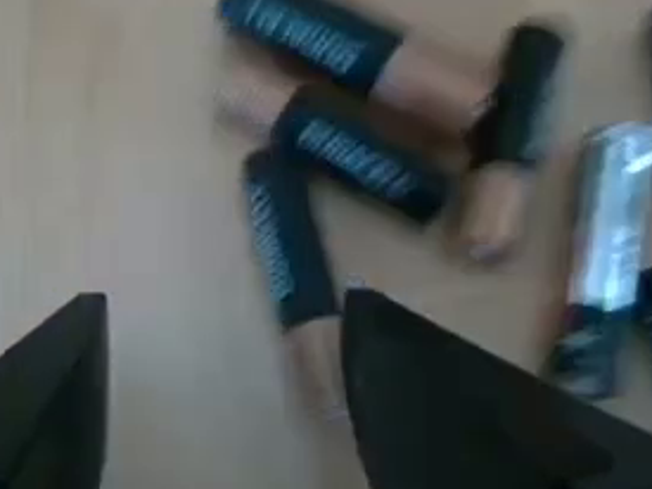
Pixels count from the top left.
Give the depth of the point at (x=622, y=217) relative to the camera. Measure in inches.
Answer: 5.2 in
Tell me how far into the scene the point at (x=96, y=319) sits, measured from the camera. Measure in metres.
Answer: 0.091 m
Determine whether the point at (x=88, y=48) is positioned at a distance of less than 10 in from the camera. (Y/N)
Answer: Y
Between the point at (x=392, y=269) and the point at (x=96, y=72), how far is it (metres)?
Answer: 0.065 m
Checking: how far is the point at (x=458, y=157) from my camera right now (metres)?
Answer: 0.135 m
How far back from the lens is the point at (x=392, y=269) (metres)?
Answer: 0.134 m
